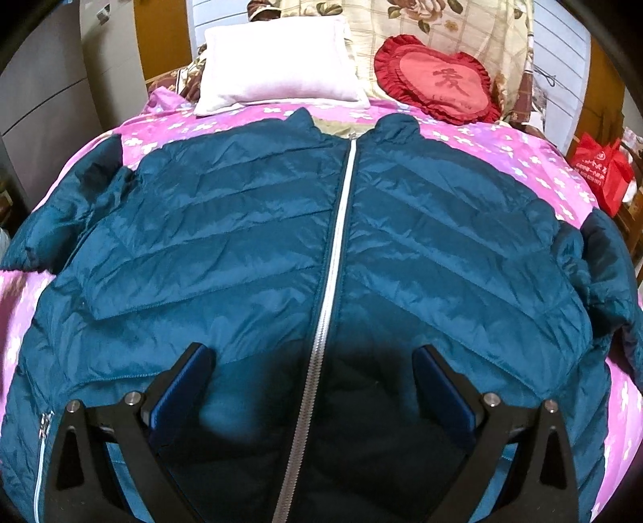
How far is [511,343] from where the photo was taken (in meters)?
0.11

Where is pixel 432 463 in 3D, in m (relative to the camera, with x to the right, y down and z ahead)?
(0.054, 0.084, 0.075)

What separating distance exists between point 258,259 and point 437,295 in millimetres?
115

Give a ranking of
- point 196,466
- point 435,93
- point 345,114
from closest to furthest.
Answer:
1. point 196,466
2. point 345,114
3. point 435,93

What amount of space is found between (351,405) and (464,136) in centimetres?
55.7

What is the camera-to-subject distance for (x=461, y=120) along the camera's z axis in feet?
1.73

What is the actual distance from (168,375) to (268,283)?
0.261 feet

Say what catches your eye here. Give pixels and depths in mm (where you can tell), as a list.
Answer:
- white pillow (277, 64): 422 mm
- pink flowered bedspread (518, 149)
- red heart cushion (438, 80): 501 mm
- red bag (603, 169)
- white zipper (341, 225): 181 mm
- teal quilted puffer jacket (257, 249): 162 mm

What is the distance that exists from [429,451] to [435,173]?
0.24 m

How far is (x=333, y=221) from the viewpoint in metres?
0.18

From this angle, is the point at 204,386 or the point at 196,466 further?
the point at 204,386

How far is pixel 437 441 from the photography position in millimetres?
82

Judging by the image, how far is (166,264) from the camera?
15.4 centimetres

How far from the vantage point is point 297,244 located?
6.56 inches

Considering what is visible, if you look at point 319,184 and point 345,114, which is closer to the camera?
point 319,184

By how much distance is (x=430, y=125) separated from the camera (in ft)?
1.32

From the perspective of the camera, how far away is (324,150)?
9.45 inches

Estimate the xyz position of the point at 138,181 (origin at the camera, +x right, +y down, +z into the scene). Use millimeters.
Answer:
(-200, -108, 219)
